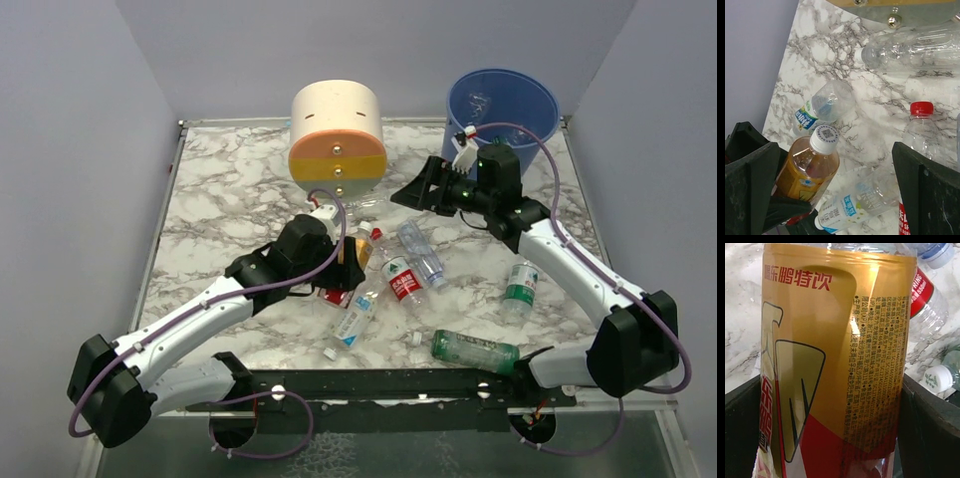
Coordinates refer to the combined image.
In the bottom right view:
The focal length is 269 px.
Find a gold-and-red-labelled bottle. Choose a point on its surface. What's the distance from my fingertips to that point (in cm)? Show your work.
Where the fingertips would meet: pixel (829, 378), depth ≈ 14.9 cm
Gold-and-red-labelled bottle: pixel (838, 360), depth ≈ 9.4 cm
Ahead = object depth - fingertip depth = 9.4 - 14.9 = -5.5 cm
Right of the fingertips ≈ 0.6 cm
Down from the fingertips ≈ -1.3 cm
Total distance = √(ahead² + right² + down²) = √((-5.5)² + 0.6² + (-1.3)²) = 5.7 cm
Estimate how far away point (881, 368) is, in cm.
10.0
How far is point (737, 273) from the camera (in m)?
0.25
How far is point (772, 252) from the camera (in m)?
0.10
